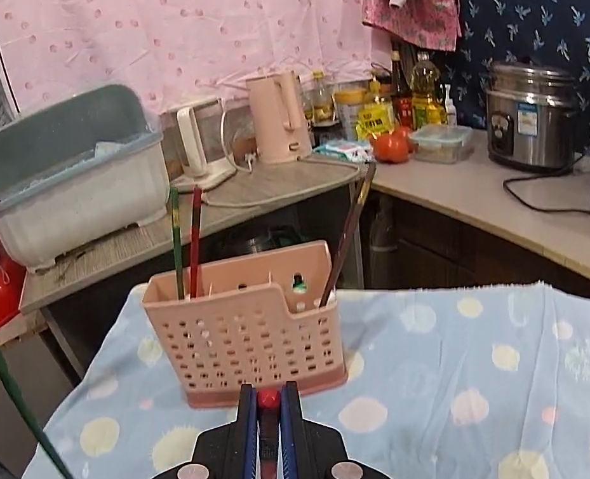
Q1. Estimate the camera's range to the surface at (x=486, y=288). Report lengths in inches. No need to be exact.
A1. Estimated at 19 in.

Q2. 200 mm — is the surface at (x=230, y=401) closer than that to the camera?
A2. no

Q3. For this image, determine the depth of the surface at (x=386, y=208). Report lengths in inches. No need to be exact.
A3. The depth is 41 in.

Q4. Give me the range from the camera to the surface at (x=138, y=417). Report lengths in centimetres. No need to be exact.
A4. That's 39 cm.

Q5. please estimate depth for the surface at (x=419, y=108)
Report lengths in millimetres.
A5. Depth: 1102 mm.

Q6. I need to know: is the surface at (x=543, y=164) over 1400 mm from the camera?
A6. no

